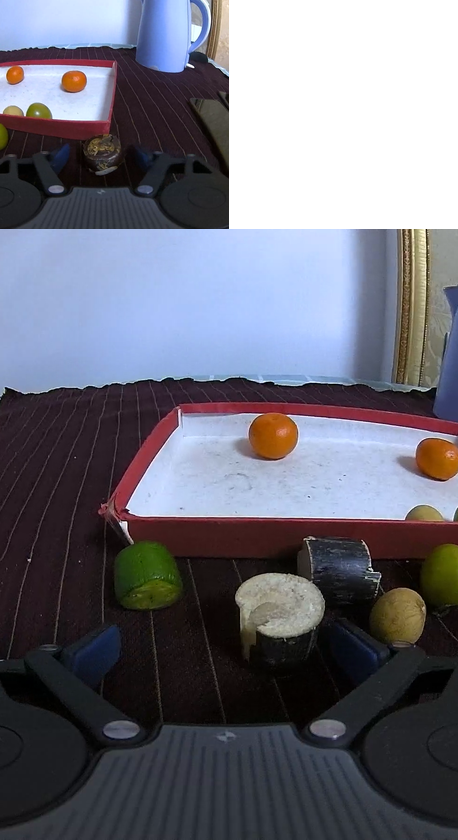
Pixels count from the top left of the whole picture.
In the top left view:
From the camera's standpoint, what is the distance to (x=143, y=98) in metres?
0.26

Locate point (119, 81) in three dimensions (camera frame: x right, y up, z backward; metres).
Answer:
(0.011, 0.067, -0.303)

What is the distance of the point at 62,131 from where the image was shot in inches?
6.44

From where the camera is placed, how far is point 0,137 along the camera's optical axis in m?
0.14

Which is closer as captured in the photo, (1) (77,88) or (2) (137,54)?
(1) (77,88)

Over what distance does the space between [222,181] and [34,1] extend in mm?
1090

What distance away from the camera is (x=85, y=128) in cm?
15.7

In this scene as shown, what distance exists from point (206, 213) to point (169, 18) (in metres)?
0.39

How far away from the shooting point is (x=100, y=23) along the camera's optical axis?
73.5 centimetres

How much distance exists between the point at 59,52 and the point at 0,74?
22.7 centimetres

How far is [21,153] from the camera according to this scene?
0.491 feet

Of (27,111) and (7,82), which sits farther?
(7,82)

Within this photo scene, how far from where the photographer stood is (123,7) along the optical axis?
26.14 inches

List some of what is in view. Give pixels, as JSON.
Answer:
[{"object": "dark water chestnut", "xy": [103, 152]}]

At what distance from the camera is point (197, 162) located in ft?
0.25

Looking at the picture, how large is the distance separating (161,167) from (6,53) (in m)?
0.73

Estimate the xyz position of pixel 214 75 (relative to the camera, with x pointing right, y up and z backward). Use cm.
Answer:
(32.1, 12.0, -39.2)
